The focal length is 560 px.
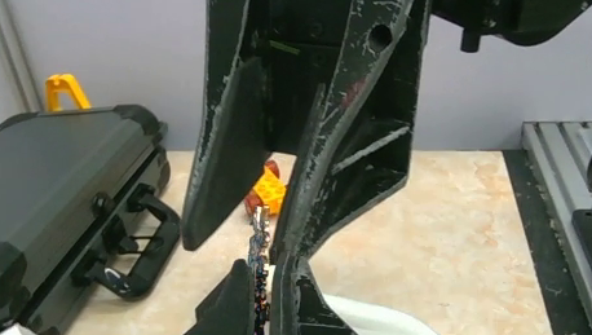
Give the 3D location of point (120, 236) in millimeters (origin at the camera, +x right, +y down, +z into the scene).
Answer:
(-182, 71, 569)

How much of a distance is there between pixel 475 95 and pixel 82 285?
55.5 cm

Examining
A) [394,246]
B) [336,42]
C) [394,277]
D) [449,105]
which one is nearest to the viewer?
[336,42]

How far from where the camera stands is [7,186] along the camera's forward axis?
1.751 feet

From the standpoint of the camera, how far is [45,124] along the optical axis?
2.196 feet

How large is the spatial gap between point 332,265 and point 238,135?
377mm

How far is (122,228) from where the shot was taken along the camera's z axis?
1.878 ft

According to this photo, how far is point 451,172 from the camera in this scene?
27.22 inches

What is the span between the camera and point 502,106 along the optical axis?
2.543ft

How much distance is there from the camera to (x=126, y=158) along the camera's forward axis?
608mm

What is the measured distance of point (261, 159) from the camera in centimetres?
22.7

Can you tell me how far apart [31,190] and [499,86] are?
590 mm

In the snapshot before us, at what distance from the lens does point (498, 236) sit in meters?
0.576

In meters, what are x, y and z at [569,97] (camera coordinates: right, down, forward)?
(0.361, -0.092, 0.758)

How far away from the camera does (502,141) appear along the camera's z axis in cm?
80.1

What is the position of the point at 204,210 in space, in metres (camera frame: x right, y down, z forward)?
(-0.031, 0.014, 0.186)

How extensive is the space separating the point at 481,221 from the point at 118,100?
1.848 ft

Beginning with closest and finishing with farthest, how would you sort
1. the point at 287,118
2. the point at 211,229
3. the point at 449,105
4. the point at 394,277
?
the point at 211,229 → the point at 287,118 → the point at 394,277 → the point at 449,105

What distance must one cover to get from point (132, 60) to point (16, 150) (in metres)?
0.263

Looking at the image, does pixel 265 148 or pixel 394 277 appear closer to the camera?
pixel 265 148

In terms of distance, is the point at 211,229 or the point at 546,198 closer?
the point at 211,229

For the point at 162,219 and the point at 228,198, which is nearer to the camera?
the point at 228,198

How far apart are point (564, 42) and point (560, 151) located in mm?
141
